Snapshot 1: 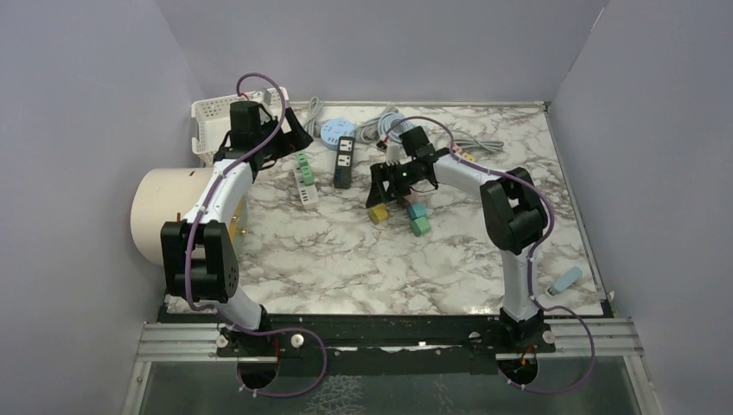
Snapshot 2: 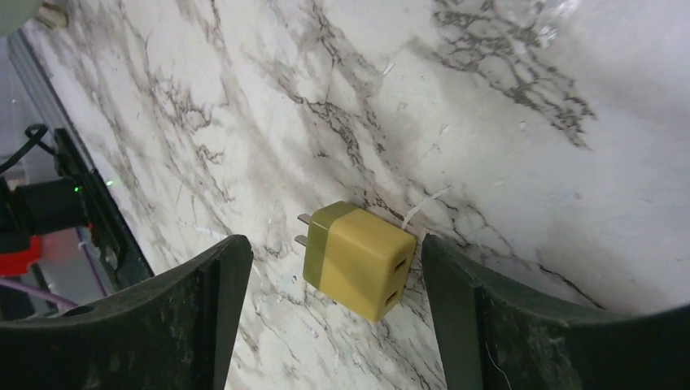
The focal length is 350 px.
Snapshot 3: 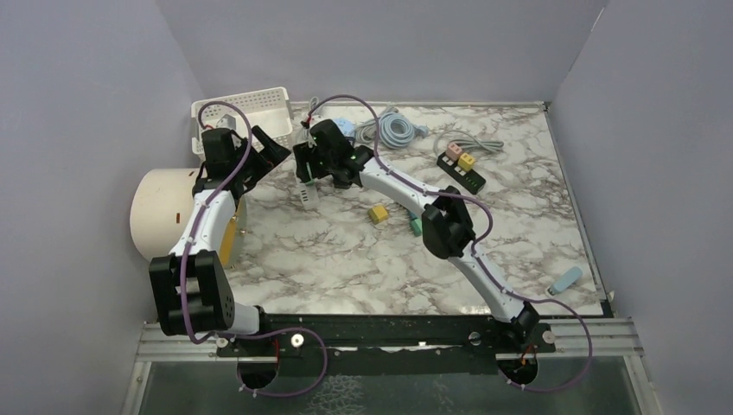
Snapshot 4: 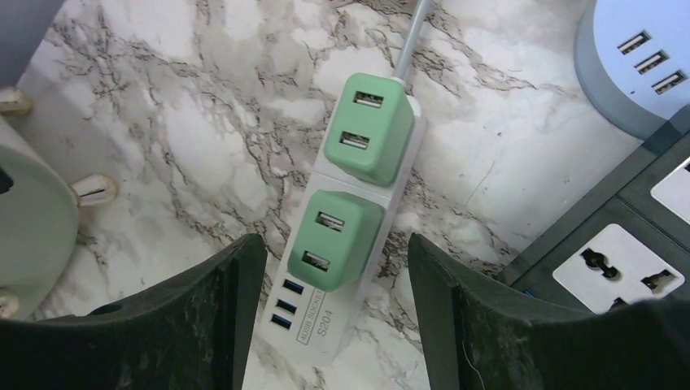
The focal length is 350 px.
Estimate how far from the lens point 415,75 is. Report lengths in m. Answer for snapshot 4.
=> About 0.219 m.
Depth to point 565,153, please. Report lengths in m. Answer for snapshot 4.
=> About 0.195 m.
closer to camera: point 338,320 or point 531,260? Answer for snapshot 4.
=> Point 531,260.
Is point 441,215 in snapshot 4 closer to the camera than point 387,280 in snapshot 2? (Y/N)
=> N.
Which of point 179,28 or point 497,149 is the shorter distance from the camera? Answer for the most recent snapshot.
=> Point 497,149.
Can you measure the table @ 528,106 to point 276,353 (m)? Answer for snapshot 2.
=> About 0.236 m.
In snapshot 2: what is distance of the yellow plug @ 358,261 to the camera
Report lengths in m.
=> About 0.153 m.
